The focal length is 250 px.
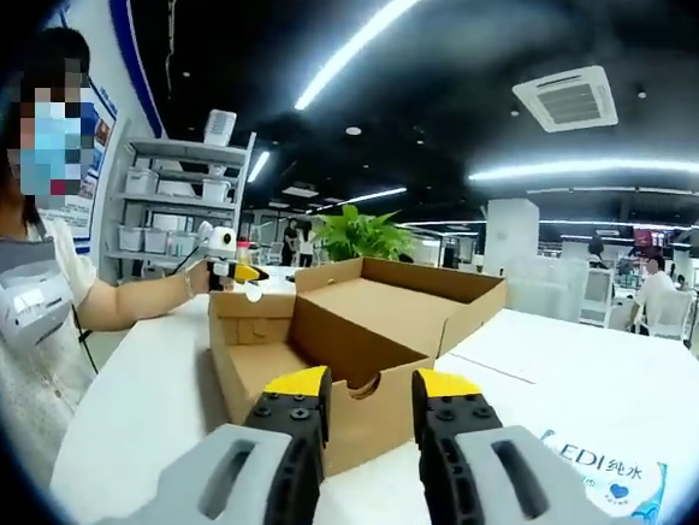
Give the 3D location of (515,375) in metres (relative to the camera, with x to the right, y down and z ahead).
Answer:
(0.268, 0.187, 0.318)

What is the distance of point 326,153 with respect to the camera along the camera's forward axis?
160.04 inches

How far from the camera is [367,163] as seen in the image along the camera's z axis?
13.911 ft

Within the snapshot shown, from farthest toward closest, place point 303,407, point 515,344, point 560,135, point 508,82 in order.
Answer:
point 560,135 → point 508,82 → point 515,344 → point 303,407

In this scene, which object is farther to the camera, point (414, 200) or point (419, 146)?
point (414, 200)

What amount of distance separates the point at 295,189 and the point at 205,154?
3340 millimetres

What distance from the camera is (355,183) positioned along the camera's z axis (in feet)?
17.36

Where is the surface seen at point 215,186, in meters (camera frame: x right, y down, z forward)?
(-1.406, -0.787, 2.298)

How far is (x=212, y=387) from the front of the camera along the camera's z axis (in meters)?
0.24

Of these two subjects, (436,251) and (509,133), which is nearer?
(509,133)

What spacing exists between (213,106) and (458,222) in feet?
16.78

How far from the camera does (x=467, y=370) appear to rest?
13.98 inches

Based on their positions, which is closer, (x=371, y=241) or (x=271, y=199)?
(x=371, y=241)

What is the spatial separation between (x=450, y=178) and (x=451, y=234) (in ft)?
4.43

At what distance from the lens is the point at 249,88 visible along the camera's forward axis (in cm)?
230.6

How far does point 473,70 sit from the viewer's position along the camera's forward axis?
1582 millimetres

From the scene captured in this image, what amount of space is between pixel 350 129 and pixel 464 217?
10.787ft

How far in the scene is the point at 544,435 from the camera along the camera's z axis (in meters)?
0.16

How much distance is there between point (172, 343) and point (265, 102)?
326.9cm

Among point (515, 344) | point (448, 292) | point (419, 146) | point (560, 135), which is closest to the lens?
point (448, 292)

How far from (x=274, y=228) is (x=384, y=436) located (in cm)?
595.9

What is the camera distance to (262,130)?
11.006 ft

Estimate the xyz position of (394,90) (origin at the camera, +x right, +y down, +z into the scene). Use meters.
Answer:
(0.453, -1.829, 2.220)
